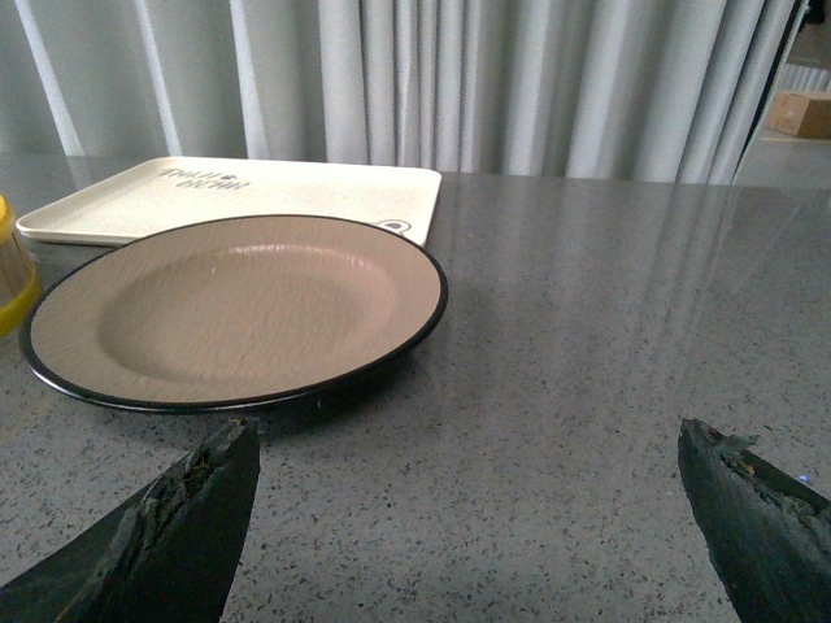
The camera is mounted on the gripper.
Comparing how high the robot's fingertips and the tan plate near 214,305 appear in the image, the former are lower.
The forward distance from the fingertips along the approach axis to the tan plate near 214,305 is 8.4 inches.
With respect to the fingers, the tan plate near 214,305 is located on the left.
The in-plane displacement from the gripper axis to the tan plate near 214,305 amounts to 5.4 inches to the left and 3.5 inches down.
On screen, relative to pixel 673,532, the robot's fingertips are higher.
